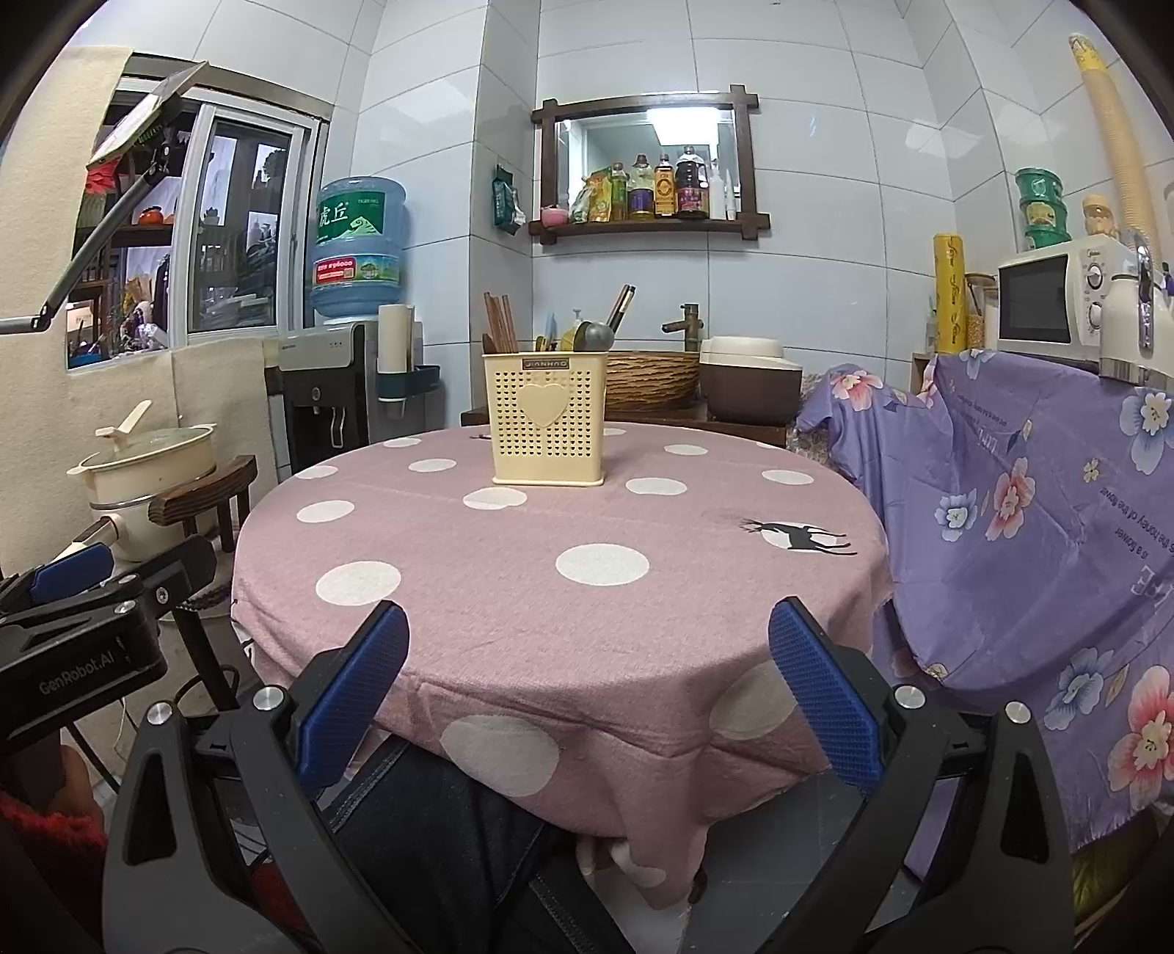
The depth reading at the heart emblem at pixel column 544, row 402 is 507 mm.
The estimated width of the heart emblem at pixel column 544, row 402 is 51 mm.
